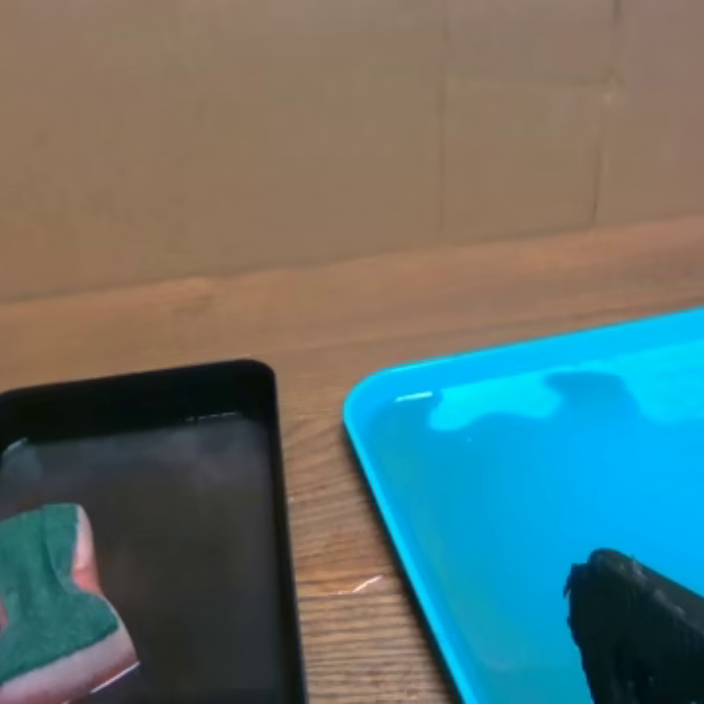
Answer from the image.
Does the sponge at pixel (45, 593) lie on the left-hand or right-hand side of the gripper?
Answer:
Left
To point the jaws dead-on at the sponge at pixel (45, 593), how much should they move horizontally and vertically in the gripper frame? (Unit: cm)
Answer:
9.5 cm left; 14.0 cm down
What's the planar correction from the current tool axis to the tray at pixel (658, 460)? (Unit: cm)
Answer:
20.3 cm right; 12.2 cm down
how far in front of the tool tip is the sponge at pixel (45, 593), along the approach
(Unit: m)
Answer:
~0.127 m
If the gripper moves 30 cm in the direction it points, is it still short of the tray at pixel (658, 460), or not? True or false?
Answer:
False
